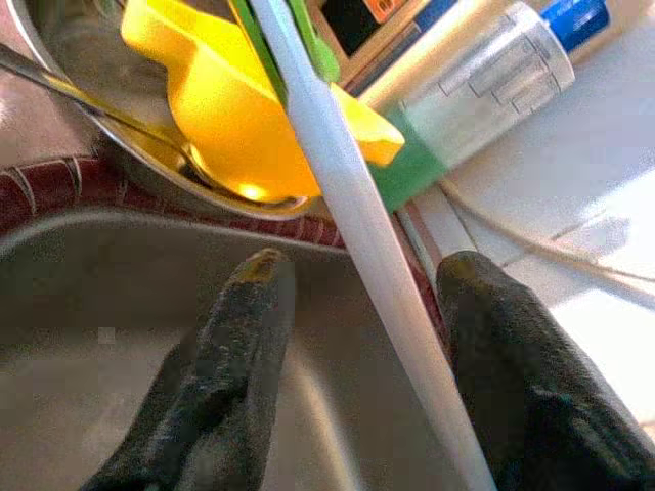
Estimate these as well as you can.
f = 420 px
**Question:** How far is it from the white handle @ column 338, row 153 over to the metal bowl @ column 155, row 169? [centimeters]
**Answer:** 11.2 centimeters

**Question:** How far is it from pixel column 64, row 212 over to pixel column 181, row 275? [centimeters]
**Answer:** 10.2 centimeters

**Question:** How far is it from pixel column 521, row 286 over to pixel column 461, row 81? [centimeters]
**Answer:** 21.7 centimeters

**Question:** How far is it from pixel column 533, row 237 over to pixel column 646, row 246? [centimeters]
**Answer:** 8.6 centimeters

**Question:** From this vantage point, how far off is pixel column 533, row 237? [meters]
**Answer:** 0.392 meters

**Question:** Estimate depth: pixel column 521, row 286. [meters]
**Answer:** 0.076 meters

